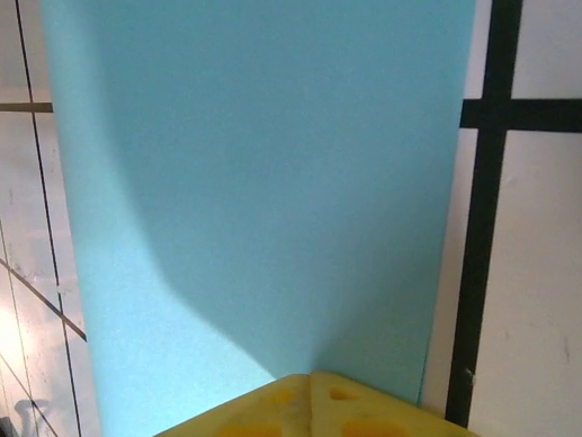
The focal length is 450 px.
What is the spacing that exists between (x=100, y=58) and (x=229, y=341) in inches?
3.75

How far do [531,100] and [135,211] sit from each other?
0.115 m

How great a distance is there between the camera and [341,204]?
0.080 m

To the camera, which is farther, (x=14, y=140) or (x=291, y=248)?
(x=14, y=140)

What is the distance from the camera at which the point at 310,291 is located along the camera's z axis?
89 mm

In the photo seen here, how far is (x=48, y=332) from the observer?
245 mm

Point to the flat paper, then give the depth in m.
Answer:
[256,161], 0.094 m

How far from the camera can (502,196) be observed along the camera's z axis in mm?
60

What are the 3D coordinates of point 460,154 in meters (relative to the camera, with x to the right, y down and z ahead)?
(0.024, -0.009, 0.063)

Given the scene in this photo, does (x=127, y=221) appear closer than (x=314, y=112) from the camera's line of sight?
No

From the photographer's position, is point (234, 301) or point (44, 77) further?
point (44, 77)

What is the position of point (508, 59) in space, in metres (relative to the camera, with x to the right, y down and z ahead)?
(0.028, -0.020, 0.057)

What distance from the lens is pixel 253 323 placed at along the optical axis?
104mm

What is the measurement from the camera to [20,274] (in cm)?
26.7

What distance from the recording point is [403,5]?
6.6 centimetres

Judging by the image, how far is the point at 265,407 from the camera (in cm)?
7.5

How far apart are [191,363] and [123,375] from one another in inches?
2.20

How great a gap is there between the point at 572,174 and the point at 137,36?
11.0 centimetres
